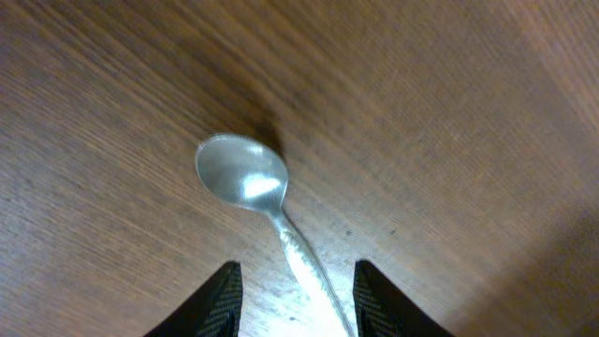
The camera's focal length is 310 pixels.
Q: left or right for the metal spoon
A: With the gripper as reference, the metal spoon sits to the left.
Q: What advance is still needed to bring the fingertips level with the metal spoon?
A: For the fingertips to be even with the metal spoon, the arm must advance 0.031 m.
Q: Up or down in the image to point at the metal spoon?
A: In my own camera frame, to point at the metal spoon I have to go up.
